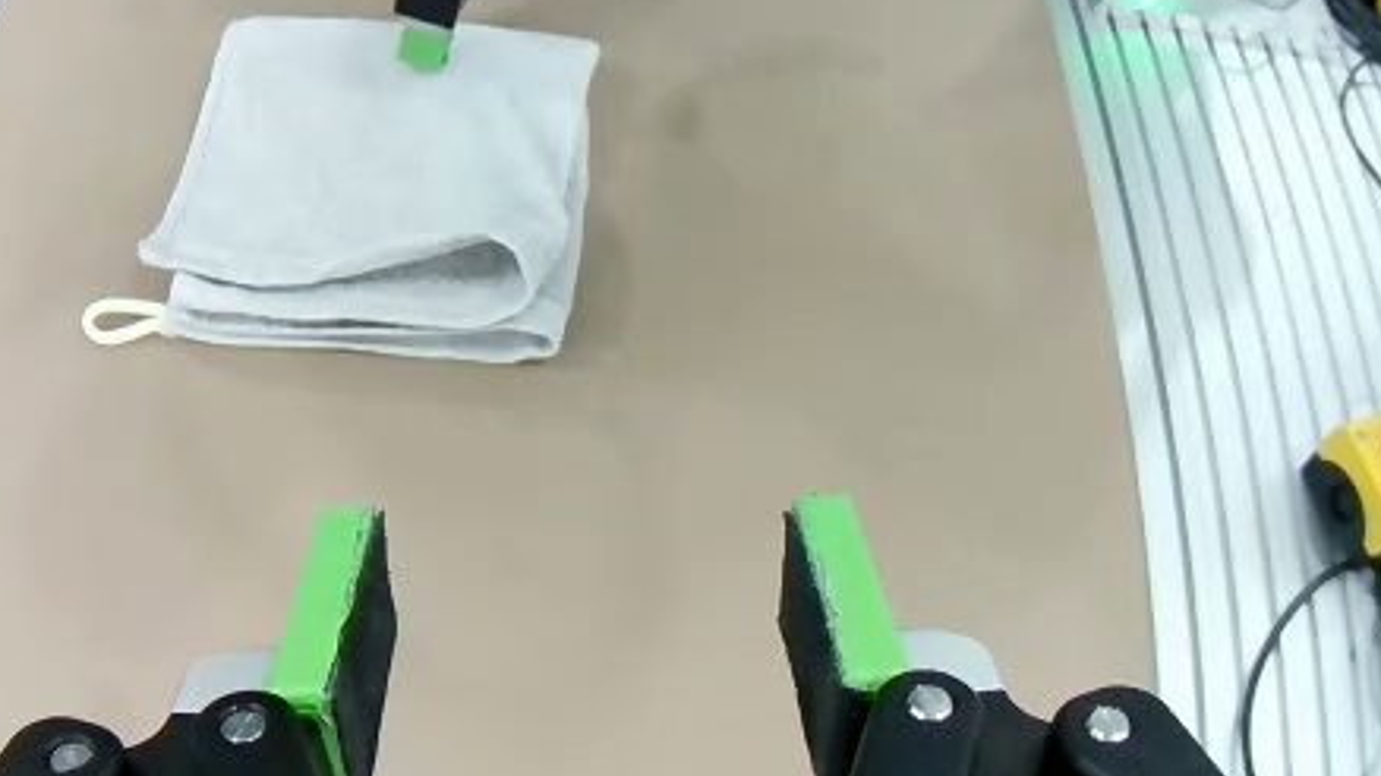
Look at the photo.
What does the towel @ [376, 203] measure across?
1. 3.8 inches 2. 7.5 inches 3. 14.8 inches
2
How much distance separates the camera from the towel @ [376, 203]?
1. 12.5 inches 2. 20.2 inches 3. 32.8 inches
2
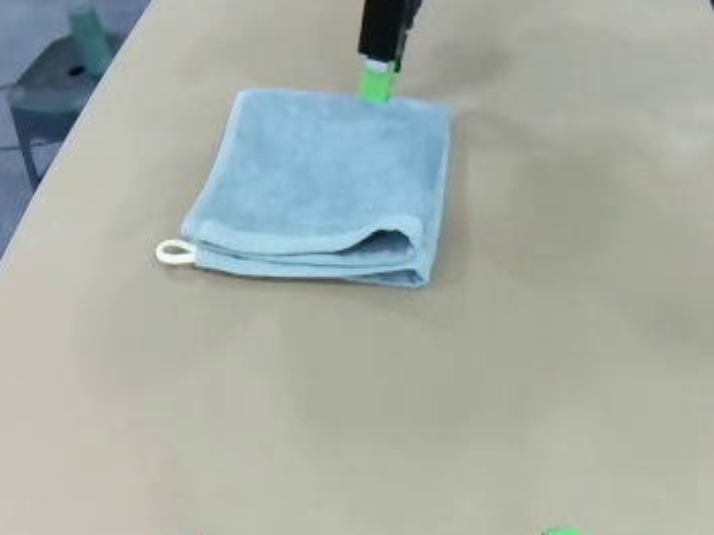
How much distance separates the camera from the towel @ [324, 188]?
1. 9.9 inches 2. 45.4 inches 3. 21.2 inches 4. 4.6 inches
3
